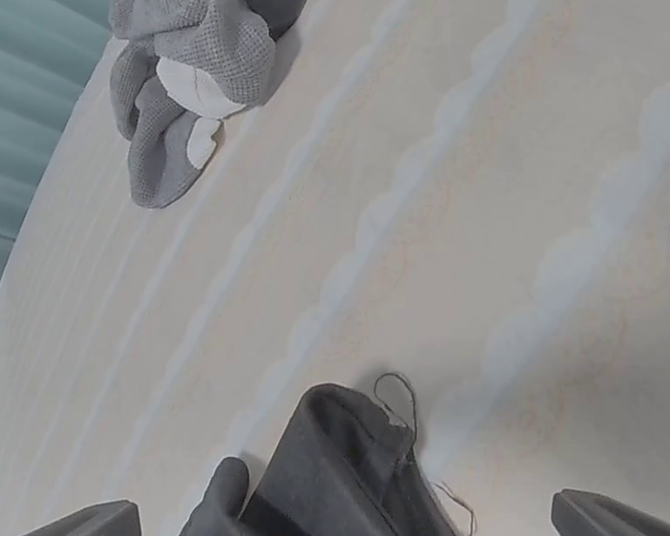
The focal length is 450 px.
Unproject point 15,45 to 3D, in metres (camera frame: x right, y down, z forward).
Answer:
(-0.951, -0.667, 1.094)

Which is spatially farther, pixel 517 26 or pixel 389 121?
pixel 389 121

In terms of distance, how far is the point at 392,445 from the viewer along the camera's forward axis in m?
0.14

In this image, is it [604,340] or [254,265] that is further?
[254,265]

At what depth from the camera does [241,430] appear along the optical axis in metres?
0.20

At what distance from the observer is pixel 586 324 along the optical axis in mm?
117

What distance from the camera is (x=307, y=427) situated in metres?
0.15

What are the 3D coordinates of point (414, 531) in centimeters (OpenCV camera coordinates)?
(2.4, 8.0, 12.5)

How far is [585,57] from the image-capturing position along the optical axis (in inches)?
5.41

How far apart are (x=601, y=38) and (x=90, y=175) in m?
0.63

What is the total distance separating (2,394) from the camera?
2.285 ft

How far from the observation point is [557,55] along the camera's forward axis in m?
0.15

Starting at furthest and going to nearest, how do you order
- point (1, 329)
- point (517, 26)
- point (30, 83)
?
point (30, 83) > point (1, 329) > point (517, 26)

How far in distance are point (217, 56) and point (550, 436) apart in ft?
0.83

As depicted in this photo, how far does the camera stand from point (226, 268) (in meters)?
0.25

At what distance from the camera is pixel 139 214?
1.242 feet

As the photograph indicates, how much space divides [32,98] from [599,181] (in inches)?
61.82

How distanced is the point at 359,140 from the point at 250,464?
15.6 cm

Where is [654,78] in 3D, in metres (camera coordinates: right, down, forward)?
(0.101, -0.060, 0.119)

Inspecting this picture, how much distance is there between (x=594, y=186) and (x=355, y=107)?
0.409ft

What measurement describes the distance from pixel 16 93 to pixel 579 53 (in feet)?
5.11

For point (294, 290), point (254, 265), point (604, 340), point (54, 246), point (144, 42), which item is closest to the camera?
point (604, 340)

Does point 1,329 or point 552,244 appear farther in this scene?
point 1,329
